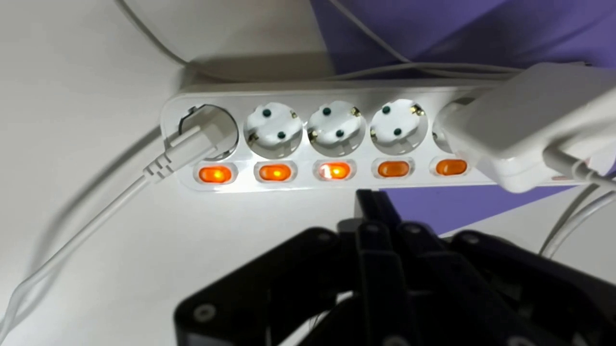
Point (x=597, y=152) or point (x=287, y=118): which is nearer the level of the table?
point (x=287, y=118)
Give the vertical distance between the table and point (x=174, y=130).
roughly 41 mm
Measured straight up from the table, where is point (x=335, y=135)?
roughly 25 mm
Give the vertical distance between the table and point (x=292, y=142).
roughly 29 mm
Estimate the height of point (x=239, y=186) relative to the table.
roughly 36 mm
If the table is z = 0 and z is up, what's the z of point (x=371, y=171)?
roughly 38 mm
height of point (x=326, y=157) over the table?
roughly 39 mm
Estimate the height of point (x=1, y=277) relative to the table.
roughly 0 mm
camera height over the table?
roughly 267 mm
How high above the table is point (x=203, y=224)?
roughly 0 mm
